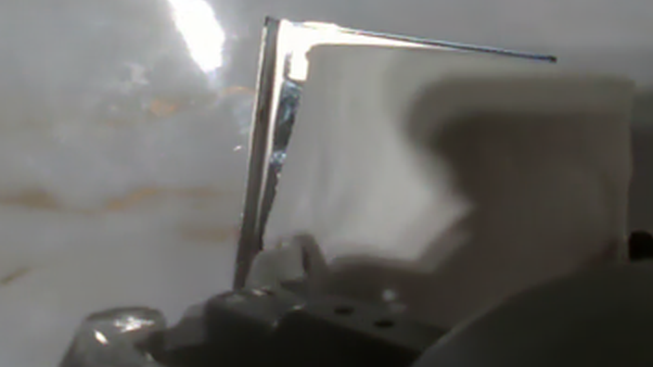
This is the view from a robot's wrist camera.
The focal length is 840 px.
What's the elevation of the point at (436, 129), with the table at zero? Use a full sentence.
The point at (436, 129) is 11.1 cm above the table.
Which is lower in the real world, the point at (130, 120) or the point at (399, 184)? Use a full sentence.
The one that's lower is the point at (130, 120).
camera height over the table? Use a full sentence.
The camera is 29.6 cm above the table.
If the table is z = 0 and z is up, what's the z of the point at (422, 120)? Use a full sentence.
Relative to the table, the height of the point at (422, 120) is 11.0 cm.
